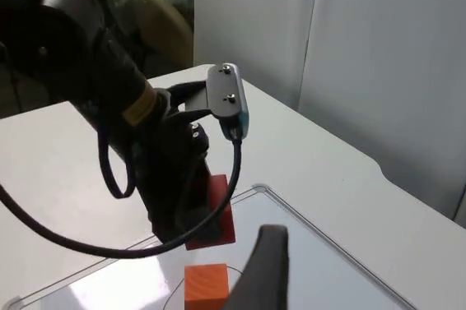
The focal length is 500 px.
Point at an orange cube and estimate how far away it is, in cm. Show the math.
Pixel: (206, 280)
Endpoints: (184, 286), (228, 286)
Size in the image = 228 - 184 = 44 px
Actual size: about 3.8 cm
Distance from the camera = focal length * actual size / size in the image = 500 * 3.8 / 44 = 43.2 cm
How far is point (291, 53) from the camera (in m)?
1.056
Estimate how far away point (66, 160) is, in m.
0.806
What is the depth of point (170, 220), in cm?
40.8
